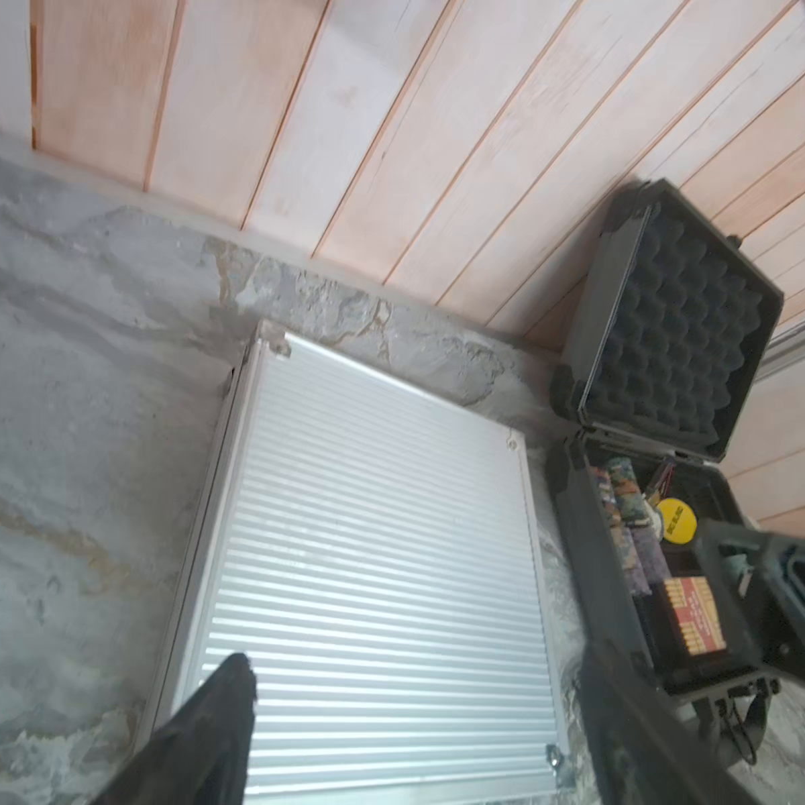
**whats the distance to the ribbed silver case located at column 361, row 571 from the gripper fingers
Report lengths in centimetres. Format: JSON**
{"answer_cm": 12.4}

